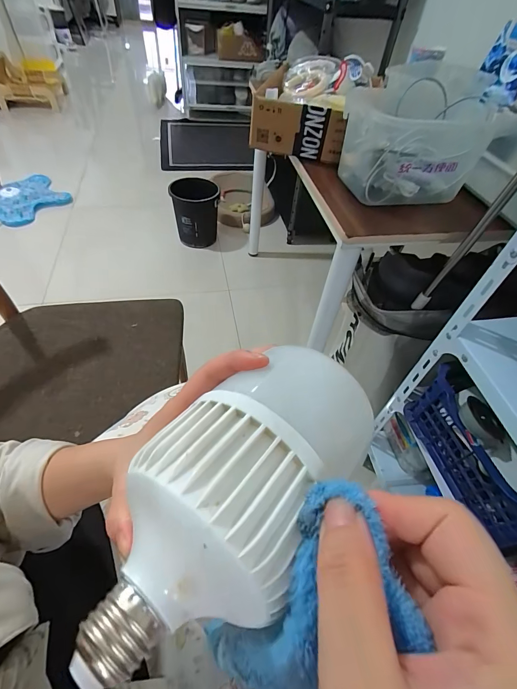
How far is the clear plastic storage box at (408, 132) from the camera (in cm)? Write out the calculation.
Opposite edges: (344, 133), (494, 132)
Physical size ≈ 28.6 cm
Size in the image = sqrt((494 - 344)^2 + (133 - 132)^2) = 150 px
Focal length ≈ 320 px
Depth = focal length * physical size / size in the image = 320 * 28.6 / 150 = 61.0 cm
